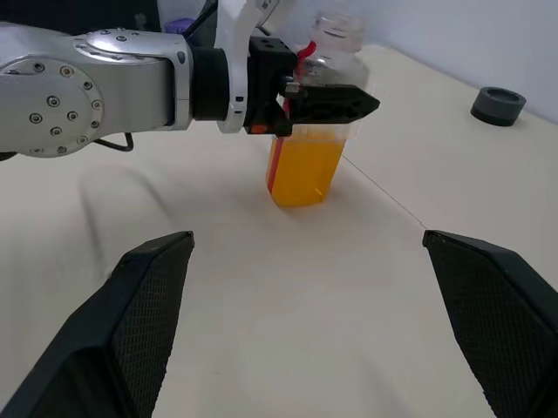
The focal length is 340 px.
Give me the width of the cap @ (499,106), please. around 6.1 cm
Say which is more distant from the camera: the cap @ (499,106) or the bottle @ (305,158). the cap
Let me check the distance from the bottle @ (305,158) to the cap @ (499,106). around 35.0 cm
